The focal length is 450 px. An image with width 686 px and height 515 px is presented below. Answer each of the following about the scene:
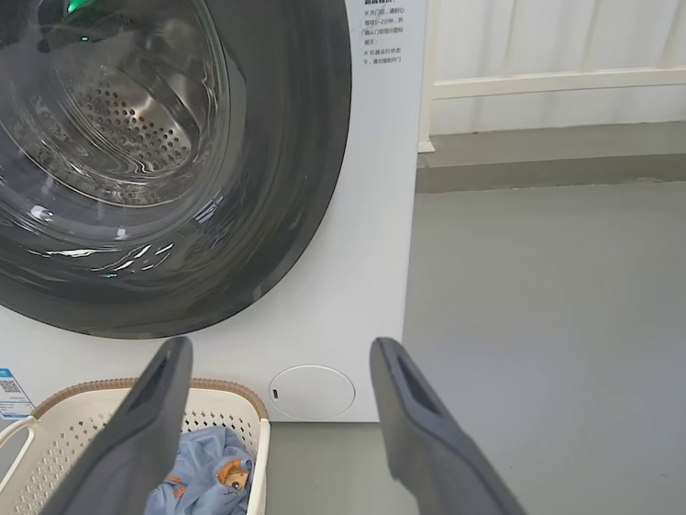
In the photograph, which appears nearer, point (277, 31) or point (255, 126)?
point (277, 31)

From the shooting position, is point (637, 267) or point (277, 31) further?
point (637, 267)

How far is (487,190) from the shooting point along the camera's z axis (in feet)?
3.806

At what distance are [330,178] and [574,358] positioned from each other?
0.526 metres

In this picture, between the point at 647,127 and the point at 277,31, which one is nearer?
the point at 277,31

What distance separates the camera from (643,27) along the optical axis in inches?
44.37

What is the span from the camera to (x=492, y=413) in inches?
24.06

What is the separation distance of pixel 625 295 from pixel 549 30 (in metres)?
0.647

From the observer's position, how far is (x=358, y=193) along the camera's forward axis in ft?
1.315

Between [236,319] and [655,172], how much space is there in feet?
3.766

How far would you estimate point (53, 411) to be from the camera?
45.6cm

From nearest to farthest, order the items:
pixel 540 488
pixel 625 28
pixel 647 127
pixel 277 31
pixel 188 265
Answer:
pixel 277 31, pixel 188 265, pixel 540 488, pixel 625 28, pixel 647 127

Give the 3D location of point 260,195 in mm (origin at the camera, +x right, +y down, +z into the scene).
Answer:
(-66, -49, 361)

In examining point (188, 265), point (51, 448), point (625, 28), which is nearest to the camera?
point (188, 265)

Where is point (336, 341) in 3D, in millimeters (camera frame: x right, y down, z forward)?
(-8, 92, 495)

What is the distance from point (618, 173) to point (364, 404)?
0.970 meters

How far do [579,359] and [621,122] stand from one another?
873 mm

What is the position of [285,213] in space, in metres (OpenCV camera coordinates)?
(-0.046, -0.035, 0.359)

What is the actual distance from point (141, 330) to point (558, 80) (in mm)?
1086

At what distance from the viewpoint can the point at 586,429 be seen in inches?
23.33

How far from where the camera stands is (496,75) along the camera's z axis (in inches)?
45.50

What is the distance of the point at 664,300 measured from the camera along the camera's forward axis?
0.803 m

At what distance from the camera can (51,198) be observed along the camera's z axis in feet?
1.385
